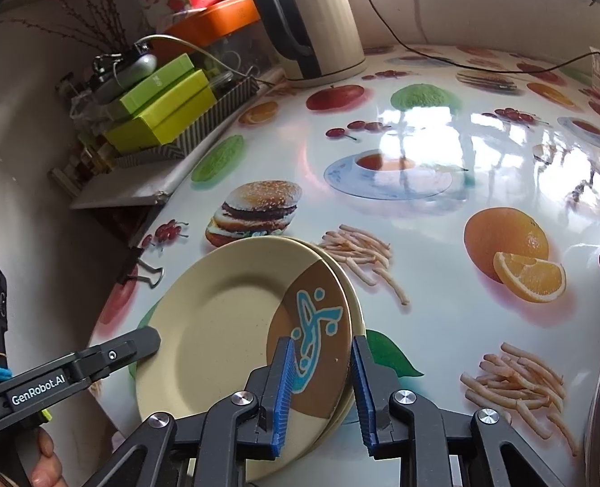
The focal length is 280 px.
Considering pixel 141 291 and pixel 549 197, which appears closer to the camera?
pixel 549 197

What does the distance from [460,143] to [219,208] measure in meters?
0.245

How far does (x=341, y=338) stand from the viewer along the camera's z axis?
0.116 meters

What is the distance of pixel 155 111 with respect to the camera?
0.376 meters

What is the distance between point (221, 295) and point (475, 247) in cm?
16.9

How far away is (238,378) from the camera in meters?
0.136

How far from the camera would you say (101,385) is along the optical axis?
0.199 metres

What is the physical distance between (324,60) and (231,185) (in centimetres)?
25.5

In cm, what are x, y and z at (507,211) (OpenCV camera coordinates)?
(14.9, -2.8, 15.9)

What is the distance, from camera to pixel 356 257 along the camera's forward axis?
183mm

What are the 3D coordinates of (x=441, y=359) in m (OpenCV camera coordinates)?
(0.076, 0.061, 0.124)

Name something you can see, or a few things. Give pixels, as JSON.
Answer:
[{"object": "kettle", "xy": [310, 25]}]

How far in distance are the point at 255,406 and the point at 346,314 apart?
0.061 metres

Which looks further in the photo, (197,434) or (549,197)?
(549,197)

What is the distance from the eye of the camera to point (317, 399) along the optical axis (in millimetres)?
105

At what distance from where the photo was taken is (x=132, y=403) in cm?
17.6

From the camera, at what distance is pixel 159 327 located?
6.68 inches

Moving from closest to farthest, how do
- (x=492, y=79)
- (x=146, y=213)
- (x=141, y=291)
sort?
(x=141, y=291) < (x=492, y=79) < (x=146, y=213)
